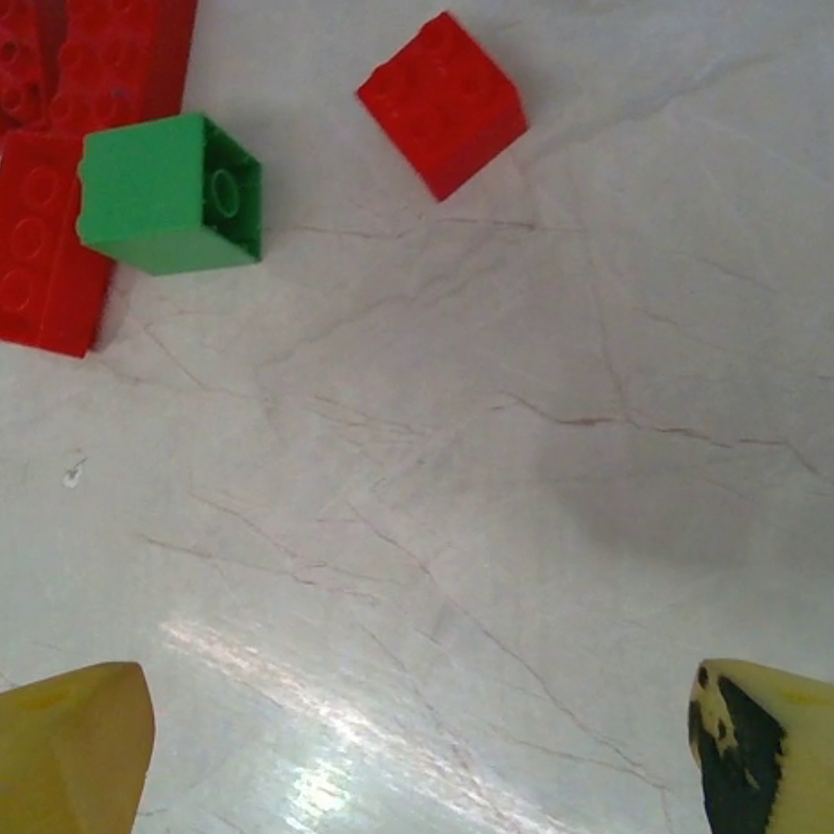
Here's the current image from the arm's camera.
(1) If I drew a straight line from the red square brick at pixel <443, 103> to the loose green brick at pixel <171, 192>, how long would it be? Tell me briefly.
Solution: Around 0.074 m.
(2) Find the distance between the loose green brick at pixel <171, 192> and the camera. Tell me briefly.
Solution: Close to 0.185 m.
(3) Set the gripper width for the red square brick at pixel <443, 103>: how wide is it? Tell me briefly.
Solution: Roughly 0.031 m.
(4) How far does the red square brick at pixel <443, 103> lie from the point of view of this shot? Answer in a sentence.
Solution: The red square brick at pixel <443, 103> sits about 0.176 m away.
